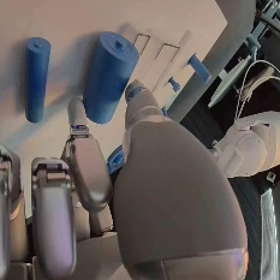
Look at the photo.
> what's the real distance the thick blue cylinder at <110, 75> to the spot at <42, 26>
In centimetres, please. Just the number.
5.2
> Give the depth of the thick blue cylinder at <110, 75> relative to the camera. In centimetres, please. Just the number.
11.0
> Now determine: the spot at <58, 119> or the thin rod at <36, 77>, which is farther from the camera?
spot at <58, 119>
